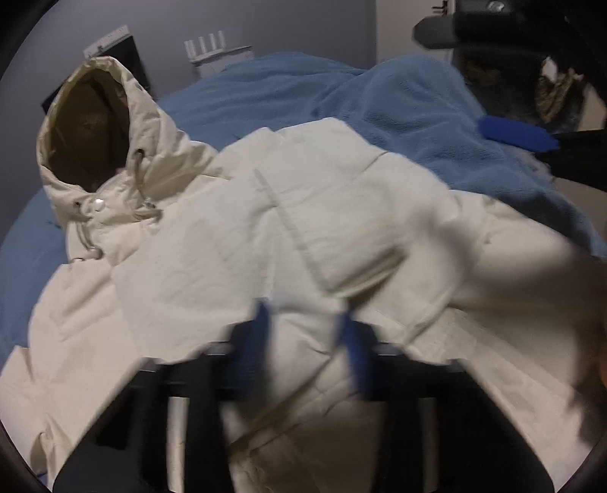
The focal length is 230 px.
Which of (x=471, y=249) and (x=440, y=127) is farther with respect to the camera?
(x=440, y=127)

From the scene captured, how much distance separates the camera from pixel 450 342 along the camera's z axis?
106mm

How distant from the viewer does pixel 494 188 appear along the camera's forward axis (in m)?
0.144

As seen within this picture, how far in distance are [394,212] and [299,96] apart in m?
0.334

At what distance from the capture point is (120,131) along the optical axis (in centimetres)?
26.3

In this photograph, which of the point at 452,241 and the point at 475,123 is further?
the point at 475,123

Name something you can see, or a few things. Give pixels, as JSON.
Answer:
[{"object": "hood", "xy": [90, 125]}, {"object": "cream hooded jacket", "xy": [304, 228]}]

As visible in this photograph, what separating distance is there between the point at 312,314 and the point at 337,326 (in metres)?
0.013

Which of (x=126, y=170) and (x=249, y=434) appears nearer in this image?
(x=249, y=434)

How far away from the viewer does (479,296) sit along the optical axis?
0.331ft

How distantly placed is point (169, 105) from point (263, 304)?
669 millimetres

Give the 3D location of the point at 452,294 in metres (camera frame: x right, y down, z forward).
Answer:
(0.085, 0.026, 0.113)

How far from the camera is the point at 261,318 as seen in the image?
0.342ft

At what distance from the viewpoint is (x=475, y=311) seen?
0.336ft

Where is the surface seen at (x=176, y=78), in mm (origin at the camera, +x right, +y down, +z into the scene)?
(-804, -1084, 1021)

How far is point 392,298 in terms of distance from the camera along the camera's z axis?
0.423ft

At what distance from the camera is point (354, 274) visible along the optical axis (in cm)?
11.8

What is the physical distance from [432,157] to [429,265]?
0.468 feet
